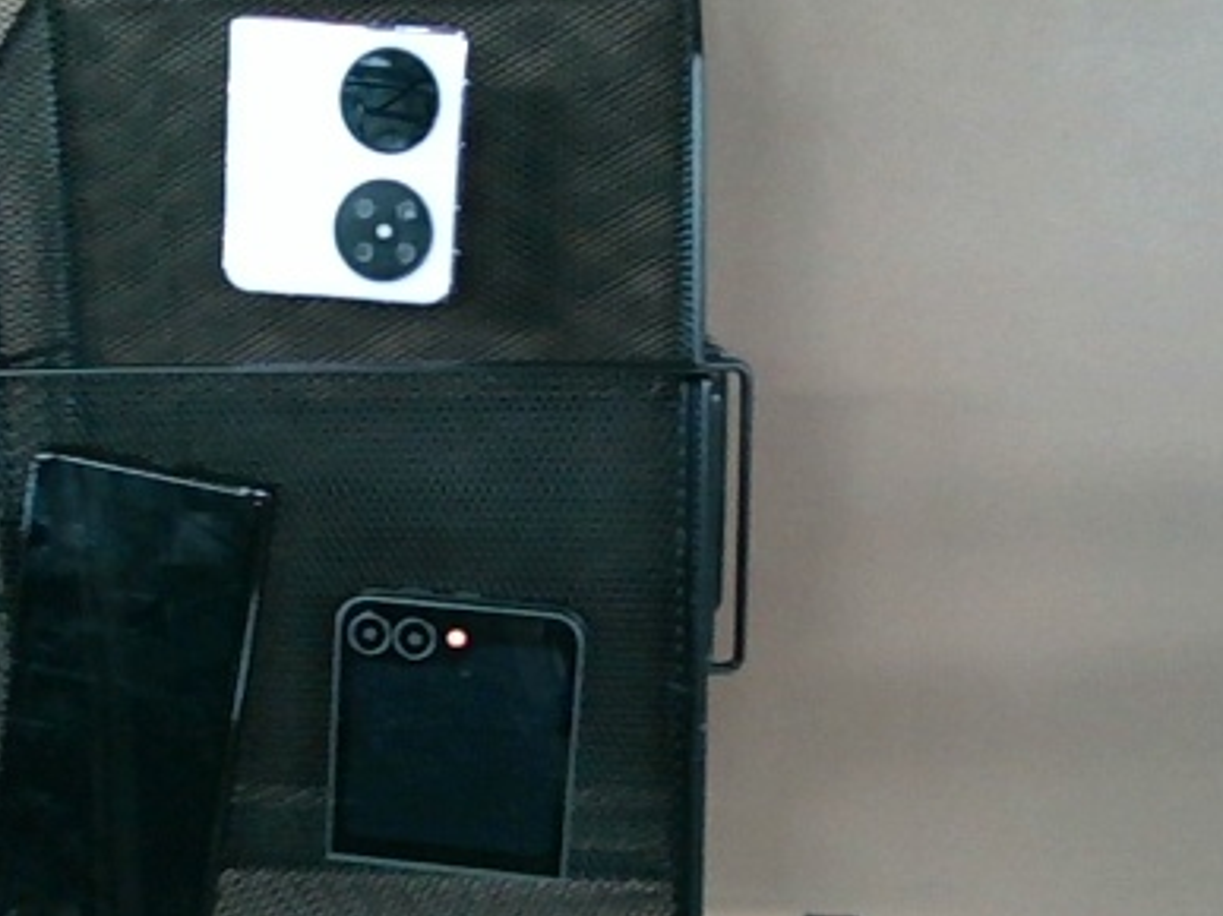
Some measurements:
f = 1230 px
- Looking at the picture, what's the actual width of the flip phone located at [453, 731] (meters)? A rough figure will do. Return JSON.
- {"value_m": 0.07}
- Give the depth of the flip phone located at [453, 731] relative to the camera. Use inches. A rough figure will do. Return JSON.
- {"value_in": 14}
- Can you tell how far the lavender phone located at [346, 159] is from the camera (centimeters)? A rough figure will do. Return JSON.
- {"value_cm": 38}
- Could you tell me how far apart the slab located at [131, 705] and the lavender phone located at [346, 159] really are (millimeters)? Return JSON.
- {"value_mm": 181}
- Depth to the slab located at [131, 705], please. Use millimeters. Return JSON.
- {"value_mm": 371}
